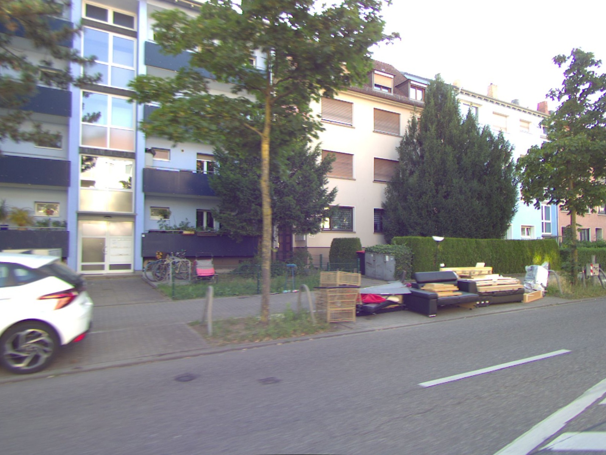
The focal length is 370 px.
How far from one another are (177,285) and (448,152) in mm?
14595

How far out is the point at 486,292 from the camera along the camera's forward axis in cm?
985

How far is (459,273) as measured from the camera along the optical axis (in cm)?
1052

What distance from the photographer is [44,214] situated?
1563 cm

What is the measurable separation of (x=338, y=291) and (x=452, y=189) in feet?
43.8

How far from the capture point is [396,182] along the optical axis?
22.3 metres

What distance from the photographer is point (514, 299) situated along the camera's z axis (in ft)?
33.8

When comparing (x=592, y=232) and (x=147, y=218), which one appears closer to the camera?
(x=147, y=218)

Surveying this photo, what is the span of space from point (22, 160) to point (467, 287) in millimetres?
16278

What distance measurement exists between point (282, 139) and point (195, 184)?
10.8 meters

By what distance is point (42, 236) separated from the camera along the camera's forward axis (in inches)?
575

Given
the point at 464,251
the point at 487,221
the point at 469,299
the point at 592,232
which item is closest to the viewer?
the point at 469,299

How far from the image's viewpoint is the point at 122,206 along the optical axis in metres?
17.1

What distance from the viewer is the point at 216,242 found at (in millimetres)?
17943

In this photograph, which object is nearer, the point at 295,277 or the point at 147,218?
the point at 295,277

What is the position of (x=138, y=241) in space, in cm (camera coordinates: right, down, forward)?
(-724, 59, 1636)

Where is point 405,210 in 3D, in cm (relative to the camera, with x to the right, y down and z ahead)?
(554, -87, 2016)

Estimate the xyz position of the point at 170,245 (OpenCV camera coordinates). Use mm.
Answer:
(-6030, 799, 16920)

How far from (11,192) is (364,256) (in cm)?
1475

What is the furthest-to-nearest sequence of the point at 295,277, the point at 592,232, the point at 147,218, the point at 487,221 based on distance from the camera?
the point at 592,232
the point at 487,221
the point at 147,218
the point at 295,277

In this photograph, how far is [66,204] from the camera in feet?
49.6

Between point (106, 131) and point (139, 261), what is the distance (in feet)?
19.2

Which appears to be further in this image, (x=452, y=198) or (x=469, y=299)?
(x=452, y=198)
